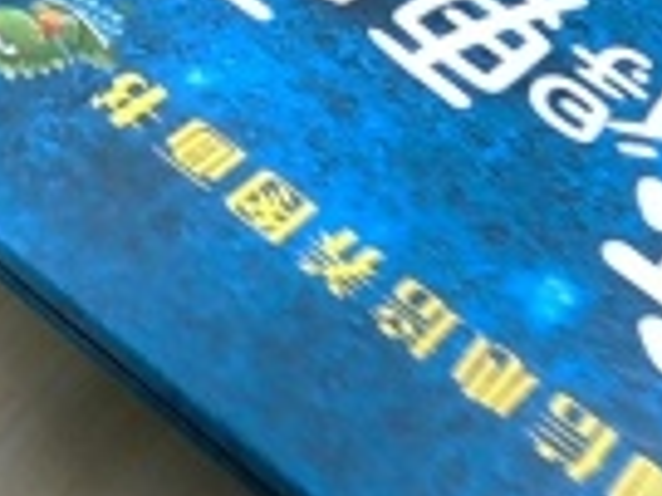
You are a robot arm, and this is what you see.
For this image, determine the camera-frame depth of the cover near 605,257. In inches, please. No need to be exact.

Roughly 4 in.

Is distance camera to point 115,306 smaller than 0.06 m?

No.

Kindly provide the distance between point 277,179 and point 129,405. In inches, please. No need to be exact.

Roughly 2 in.

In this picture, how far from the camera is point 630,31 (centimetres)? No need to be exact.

Around 14 cm.

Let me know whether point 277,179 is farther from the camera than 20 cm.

No.

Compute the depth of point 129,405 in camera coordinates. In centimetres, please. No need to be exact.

Close to 14 cm.

